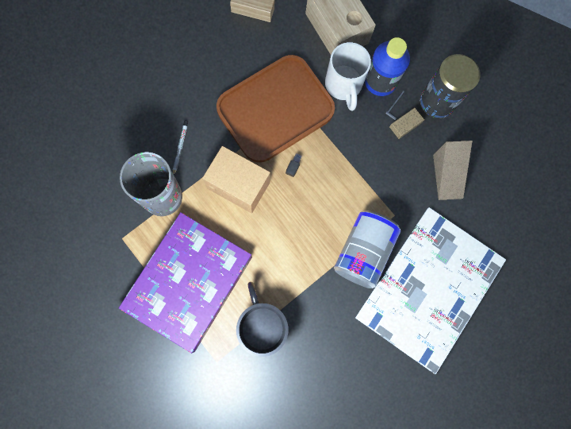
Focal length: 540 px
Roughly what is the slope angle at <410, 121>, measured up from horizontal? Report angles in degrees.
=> 1°
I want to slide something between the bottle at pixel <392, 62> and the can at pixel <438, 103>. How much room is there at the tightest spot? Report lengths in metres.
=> 0.046 m
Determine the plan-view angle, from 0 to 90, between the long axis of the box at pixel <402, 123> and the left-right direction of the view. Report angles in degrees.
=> 36°
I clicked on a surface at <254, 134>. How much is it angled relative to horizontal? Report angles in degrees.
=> 0°
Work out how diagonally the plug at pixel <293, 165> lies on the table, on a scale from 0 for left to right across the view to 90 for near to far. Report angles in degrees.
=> 65°
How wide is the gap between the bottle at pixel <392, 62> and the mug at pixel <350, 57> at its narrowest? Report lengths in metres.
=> 0.005 m
